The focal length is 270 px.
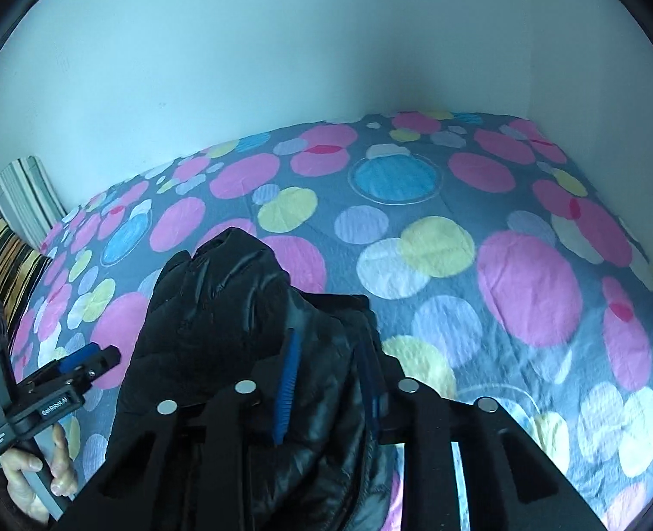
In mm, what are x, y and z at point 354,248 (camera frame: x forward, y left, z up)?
(334, -36, 21)

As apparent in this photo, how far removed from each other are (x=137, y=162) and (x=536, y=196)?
109.0 cm

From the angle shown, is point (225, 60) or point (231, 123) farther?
point (231, 123)

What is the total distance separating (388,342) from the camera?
0.246m

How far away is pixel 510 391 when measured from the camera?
181mm

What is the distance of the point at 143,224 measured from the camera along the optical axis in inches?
18.96

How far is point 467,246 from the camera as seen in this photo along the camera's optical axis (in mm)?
302

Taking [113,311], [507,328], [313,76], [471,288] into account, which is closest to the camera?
[507,328]

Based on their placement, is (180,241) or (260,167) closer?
(180,241)

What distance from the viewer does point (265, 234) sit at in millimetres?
384

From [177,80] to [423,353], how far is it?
0.826m

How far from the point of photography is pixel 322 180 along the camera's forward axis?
0.447 meters

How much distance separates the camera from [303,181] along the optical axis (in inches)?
17.74

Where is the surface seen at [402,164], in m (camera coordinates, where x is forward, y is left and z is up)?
(0.444, -0.138, 0.184)

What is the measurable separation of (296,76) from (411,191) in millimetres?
449

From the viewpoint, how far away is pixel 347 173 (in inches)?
17.72

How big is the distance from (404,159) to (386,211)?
15.9 centimetres

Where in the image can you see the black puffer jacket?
(220,326)
